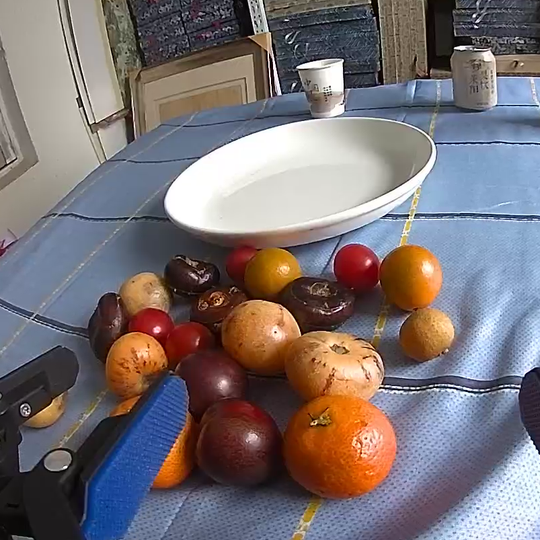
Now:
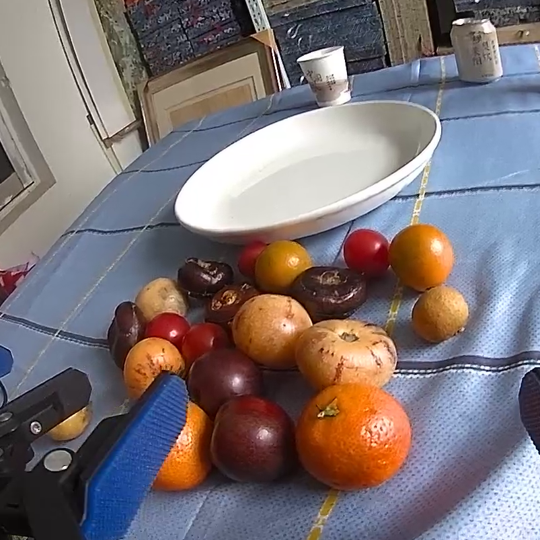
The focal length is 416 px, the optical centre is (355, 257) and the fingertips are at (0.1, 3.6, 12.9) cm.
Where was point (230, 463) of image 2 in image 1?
[215, 465]
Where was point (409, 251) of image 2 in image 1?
[400, 270]
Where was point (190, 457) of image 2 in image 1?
[174, 456]
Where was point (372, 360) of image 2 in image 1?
[362, 373]
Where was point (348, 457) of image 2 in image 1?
[338, 466]
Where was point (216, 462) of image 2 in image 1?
[201, 463]
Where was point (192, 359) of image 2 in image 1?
[177, 358]
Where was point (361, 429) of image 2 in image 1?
[353, 440]
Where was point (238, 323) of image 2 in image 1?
[228, 326]
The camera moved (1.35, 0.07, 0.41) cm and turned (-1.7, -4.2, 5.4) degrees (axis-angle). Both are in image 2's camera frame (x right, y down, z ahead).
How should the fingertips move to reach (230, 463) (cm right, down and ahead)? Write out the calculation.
Same point in image 1: (215, 465)
Lens distortion: large, but it mostly cancels out here
Without the rotation = (215, 465) rotated by (1.7, 4.2, -5.4) degrees = (269, 456)
Shift in x = 269 - 230 = 39 px
Pixels from centre = 269 - 355 = -86 px
Depth = (focal length · move right - pixels from centre · move ahead) / shift = (416 · 1.35 - (-86) · 0.41) / 39 = (561.6 - (-35.26)) / 39 = 596.86 / 39 = 15.3 cm
Right of the camera ≈ -5.2 cm
Down from the camera ≈ 8.6 cm
From the fingertips = (right, down, depth) - fingertips = (-5.2, 8.6, 15.3) - (0.1, 3.6, 12.9) = (-5.3, 5.0, 2.4) cm
Between the fingers? no
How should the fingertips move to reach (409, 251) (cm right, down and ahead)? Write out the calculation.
Same point in image 1: (400, 270)
Lens distortion: small
Without the rotation = (400, 270) rotated by (1.7, 4.2, -5.4) degrees = (432, 252)
Shift in x = 432 - 409 = 23 px
Pixels from centre = 432 - 355 = 77 px
Depth = (focal length · move right - pixels from centre · move ahead) / shift = (416 · 1.35 - 77 · 0.41) / 23 = (561.6 - 31.57) / 23 = 530.03 / 23 = 23.0 cm
Right of the camera = (x - centre x) · depth / focal length = (409 - 355) · 23.0 / 416 = 3.0 cm
Down from the camera = (y - centre y) · depth / focal length = (251 - 257) · 23.0 / 416 = -0.3 cm
From the fingertips = (right, down, depth) - fingertips = (3.0, -0.3, 23.0) - (0.1, 3.6, 12.9) = (2.9, -3.9, 10.1) cm
Between the fingers? no
